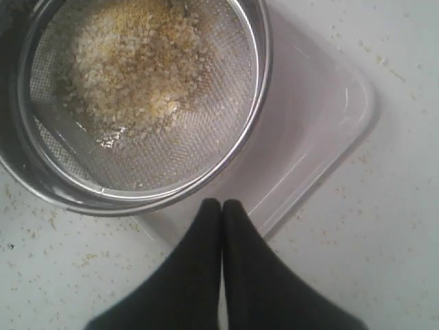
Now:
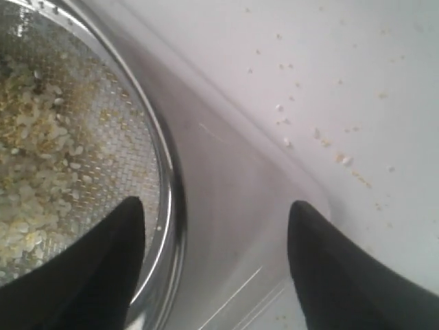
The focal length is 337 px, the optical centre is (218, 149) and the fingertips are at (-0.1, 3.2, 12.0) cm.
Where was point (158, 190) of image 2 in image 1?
[247, 82]
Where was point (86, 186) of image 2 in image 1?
[206, 73]
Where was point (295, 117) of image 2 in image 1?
[344, 32]
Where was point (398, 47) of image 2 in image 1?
out of view
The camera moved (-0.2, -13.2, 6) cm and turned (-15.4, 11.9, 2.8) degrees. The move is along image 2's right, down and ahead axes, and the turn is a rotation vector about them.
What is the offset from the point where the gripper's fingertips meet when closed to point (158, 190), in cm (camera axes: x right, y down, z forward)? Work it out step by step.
Same point in image 1: (247, 82)
Lens distortion: small
With the camera's turn undone = (247, 82) rotated by (15.4, -11.9, -2.8) degrees = (170, -21)
Disparity in y = -21 - 190 = -211 px
Pixels from centre = -21 - 149 = -170 px
Depth = (focal length * move down - pixels from centre * move ahead) / disparity = (337 * (-13.2) - (-170) * 6) / (-211) = (-4448.4 - (-1020)) / (-211) = -3428.4 / (-211) = 16.2 cm
Right of the camera = (x - centre x) * depth / focal length = (158 - 218) * 16.2 / 337 = -2.9 cm
Down from the camera = (y - centre y) * depth / focal length = (190 - 149) * 16.2 / 337 = 2.0 cm
From the fingertips = (right, down, depth) - fingertips = (-2.9, 2.0, 16.2) - (-0.1, 3.2, 12.0) = (-2.8, -1.2, 4.2) cm
Would closing now pinch that exact spot? no
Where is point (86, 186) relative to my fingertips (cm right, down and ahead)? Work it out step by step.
Same point in image 1: (206, 73)
Lens distortion: small
With the camera's turn undone = (206, 73) rotated by (15.4, -11.9, -2.8) degrees = (122, -33)
Disparity in y = -33 - 186 = -219 px
Pixels from centre = -33 - 149 = -182 px
Depth = (focal length * move down - pixels from centre * move ahead) / disparity = (337 * (-13.2) - (-182) * 6) / (-219) = (-4448.4 - (-1092)) / (-219) = -3356.4 / (-219) = 15.3 cm
Right of the camera = (x - centre x) * depth / focal length = (86 - 218) * 15.3 / 337 = -6.0 cm
Down from the camera = (y - centre y) * depth / focal length = (186 - 149) * 15.3 / 337 = 1.7 cm
From the fingertips = (right, down, depth) - fingertips = (-6.0, 1.7, 15.3) - (-0.1, 3.2, 12.0) = (-5.9, -1.5, 3.3) cm
Would closing now pinch that exact spot? no
